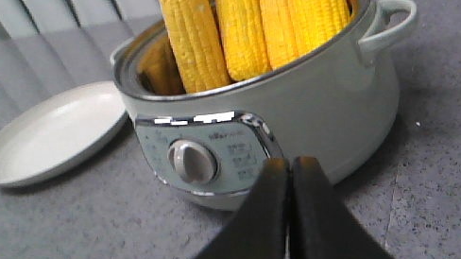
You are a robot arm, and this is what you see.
the pot at (327, 106) depth (from camera) (m) = 0.34
the pot at (327, 106) side relative to gripper (left/right) = right
